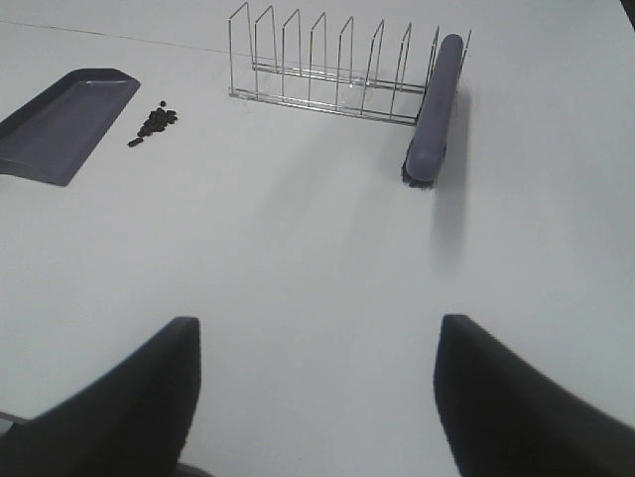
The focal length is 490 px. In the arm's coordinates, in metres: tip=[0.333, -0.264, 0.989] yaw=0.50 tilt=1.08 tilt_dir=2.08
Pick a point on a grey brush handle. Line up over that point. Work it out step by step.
Grey brush handle: at (433, 104)
Where the gripper would land: below the image
Error right in the image ≈ 0.121 m
Error up in the image ≈ 0.360 m
Image right, in the arm's axes = (cos(yaw), sin(yaw)) = (cos(0.50), sin(0.50)) = (0.878, 0.479)
Image up, in the arm's axes = (-sin(yaw), cos(yaw)) = (-0.479, 0.878)
Move = error right * image right + error up * image up = 0.121 * (0.878, 0.479) + 0.360 * (-0.479, 0.878) = (-0.066, 0.374) m
New position = tip + move = (0.333, -0.264) + (-0.066, 0.374) = (0.267, 0.110) m
Distance to move = sqrt((-0.066)^2 + 0.374^2) = 0.380 m
Lined up before the move (within 0.02 m)? 0.380 >= 0.02, so no
